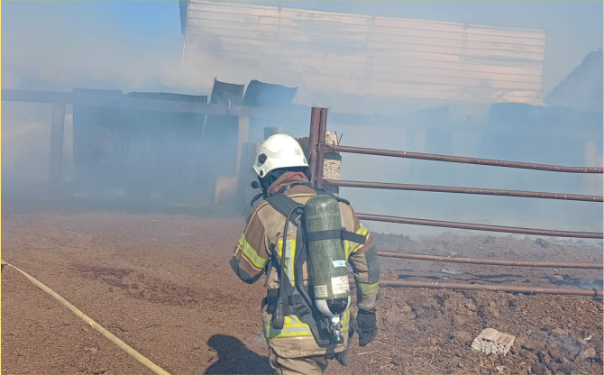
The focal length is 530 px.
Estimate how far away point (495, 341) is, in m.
4.242
